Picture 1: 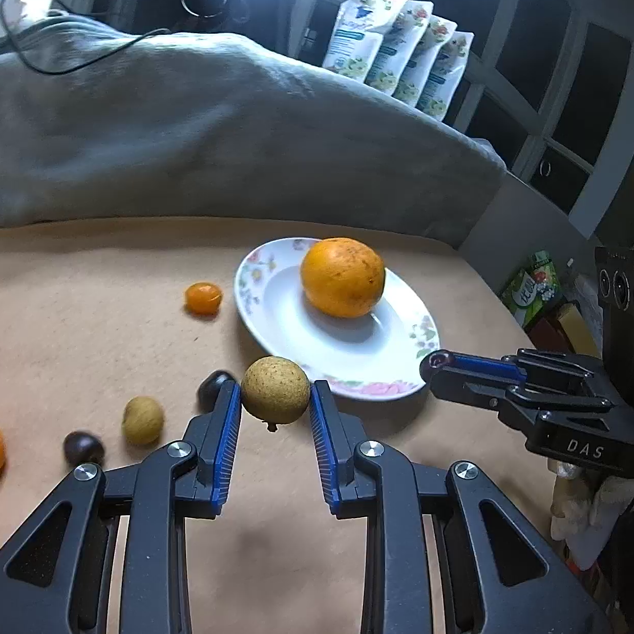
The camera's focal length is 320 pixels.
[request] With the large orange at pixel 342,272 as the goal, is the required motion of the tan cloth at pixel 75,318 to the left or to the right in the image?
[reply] right
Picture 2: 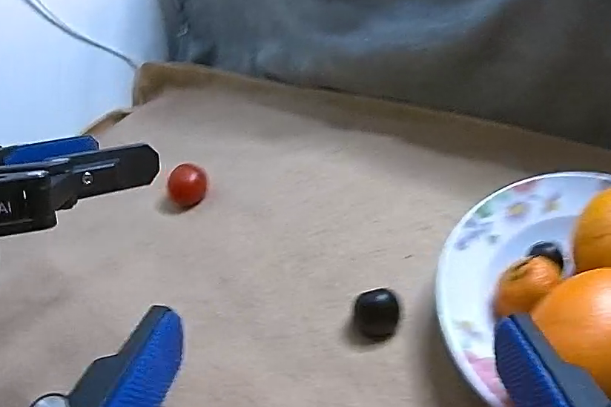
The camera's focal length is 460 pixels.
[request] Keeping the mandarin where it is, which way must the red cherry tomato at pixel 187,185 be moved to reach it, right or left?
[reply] right
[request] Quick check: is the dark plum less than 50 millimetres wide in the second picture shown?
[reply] yes
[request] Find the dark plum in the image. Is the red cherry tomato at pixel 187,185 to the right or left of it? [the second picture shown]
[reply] left
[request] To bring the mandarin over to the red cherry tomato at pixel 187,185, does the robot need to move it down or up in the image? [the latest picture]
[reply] up
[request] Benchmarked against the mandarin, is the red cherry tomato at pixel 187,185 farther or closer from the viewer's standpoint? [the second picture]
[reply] farther
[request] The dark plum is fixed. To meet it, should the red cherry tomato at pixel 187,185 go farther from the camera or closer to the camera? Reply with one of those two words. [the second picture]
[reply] closer
